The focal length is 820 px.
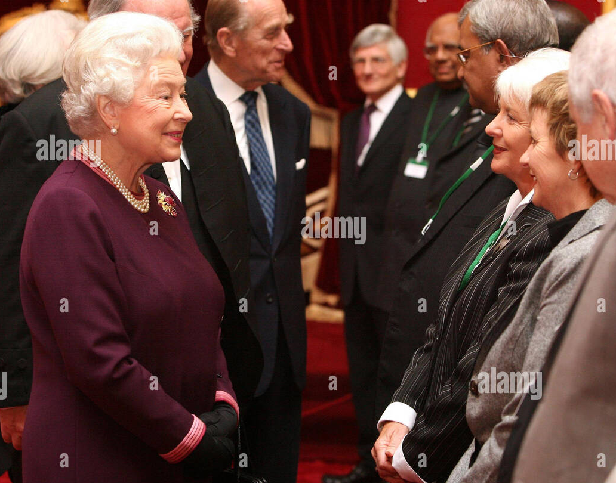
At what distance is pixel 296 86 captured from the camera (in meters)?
6.22

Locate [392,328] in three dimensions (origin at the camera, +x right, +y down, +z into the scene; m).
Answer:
(0.29, 0.30, 2.85)

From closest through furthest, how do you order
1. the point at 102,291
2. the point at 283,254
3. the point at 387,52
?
the point at 102,291 → the point at 283,254 → the point at 387,52

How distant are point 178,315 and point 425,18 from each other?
4.80 m

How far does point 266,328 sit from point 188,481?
1.04 m

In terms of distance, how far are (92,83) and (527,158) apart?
970mm

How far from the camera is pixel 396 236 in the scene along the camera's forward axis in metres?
3.96

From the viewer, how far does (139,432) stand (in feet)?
5.57

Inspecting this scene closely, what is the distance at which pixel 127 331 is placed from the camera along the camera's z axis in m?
1.74

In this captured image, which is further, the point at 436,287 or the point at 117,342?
the point at 436,287

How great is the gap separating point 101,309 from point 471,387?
2.56 feet

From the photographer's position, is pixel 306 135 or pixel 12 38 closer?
pixel 12 38

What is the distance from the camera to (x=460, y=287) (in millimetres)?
2005

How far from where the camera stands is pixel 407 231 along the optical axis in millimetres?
3899

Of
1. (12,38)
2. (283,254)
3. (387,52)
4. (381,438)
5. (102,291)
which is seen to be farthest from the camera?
(387,52)

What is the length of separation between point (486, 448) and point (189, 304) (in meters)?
0.71

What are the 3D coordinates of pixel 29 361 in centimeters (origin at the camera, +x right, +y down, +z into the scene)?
(-72, 31, 213)

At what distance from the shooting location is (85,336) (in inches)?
64.7

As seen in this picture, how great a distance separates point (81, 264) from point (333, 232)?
4183 mm

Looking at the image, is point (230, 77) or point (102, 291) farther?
point (230, 77)

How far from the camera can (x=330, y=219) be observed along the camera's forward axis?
6.11m

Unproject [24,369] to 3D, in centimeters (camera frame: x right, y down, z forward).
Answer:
(-72, 33, 212)

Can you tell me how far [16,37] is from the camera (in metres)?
2.51
